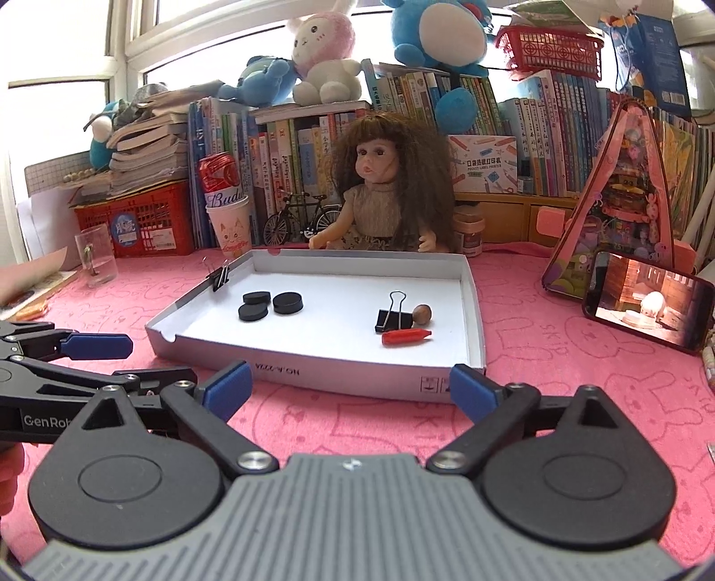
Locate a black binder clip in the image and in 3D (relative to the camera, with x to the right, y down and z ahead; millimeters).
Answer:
(396,318), at (42, 33, 325)

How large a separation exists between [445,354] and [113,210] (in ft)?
2.49

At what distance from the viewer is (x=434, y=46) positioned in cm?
47.6

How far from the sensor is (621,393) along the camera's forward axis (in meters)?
0.20

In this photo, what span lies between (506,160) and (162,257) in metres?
0.69

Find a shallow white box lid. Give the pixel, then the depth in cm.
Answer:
(313, 367), 24.1 cm

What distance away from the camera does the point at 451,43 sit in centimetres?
47.4

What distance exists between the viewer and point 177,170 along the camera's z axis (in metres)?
0.55

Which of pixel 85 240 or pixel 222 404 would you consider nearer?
pixel 222 404

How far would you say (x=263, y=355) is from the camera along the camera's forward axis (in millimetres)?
248

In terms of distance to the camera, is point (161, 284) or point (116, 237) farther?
point (116, 237)

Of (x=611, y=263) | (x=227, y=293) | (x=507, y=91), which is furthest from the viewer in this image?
(x=507, y=91)

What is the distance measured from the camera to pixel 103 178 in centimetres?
54.1

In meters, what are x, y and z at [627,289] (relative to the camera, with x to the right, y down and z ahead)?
(0.304, 0.006, 0.278)

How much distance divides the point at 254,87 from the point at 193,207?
0.27 meters

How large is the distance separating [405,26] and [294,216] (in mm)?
418

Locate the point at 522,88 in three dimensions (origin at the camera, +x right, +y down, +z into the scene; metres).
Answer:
(0.320, -0.373, 0.493)

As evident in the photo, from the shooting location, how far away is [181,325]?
1.075 feet

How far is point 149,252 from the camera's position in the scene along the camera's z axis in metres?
0.64
